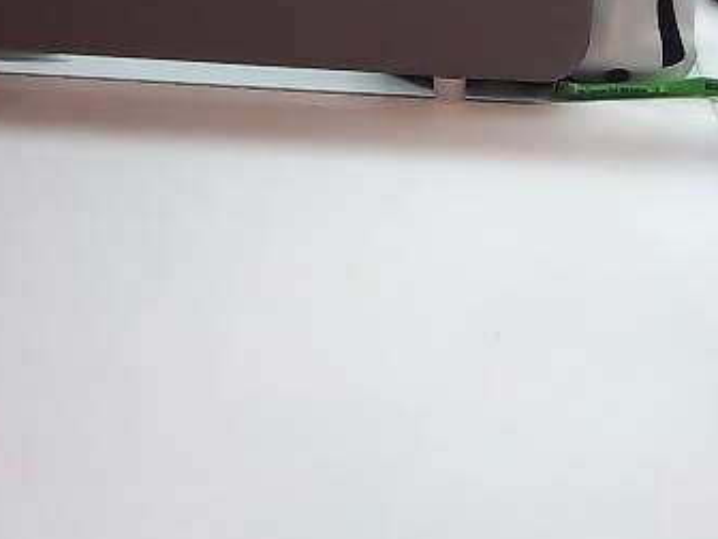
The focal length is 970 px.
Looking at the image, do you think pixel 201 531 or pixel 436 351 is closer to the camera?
pixel 201 531

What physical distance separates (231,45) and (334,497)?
44.3 centimetres

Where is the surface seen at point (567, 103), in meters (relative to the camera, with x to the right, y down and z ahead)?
(0.154, -0.123, 0.706)

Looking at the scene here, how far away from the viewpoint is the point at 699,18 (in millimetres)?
931

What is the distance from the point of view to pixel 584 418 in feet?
1.27

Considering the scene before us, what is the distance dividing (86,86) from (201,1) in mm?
114

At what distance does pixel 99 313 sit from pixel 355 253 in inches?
4.97

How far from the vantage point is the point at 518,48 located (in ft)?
2.22

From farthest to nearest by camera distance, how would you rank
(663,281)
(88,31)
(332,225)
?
(88,31), (332,225), (663,281)

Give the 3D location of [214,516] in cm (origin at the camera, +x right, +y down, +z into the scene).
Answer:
(-4.8, 8.4, 35.1)

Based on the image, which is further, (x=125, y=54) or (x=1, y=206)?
(x=125, y=54)

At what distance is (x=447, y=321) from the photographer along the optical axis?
1.484 feet

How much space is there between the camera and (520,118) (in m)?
0.68

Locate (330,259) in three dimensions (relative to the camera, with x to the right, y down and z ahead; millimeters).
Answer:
(-15, -5, 507)

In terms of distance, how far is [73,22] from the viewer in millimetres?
730

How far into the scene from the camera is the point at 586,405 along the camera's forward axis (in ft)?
1.29

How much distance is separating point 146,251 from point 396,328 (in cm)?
14.8

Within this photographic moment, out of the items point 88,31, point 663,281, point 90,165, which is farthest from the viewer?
point 88,31

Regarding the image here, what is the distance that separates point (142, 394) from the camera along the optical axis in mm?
414

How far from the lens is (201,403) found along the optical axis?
40.6 cm

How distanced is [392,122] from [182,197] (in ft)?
0.55

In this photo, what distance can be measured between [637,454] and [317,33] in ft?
1.42

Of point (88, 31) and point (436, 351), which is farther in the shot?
point (88, 31)
